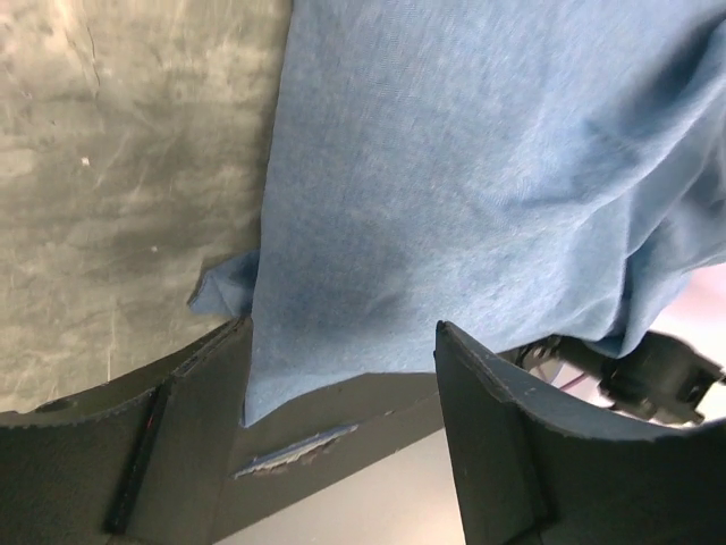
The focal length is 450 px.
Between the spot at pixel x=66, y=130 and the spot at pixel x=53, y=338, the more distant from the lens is the spot at pixel x=53, y=338.
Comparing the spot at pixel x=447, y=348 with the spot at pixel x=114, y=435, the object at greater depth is the spot at pixel x=447, y=348.
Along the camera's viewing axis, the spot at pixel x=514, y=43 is 15.5 cm out.
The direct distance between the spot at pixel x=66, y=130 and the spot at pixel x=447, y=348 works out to 15.1 cm.
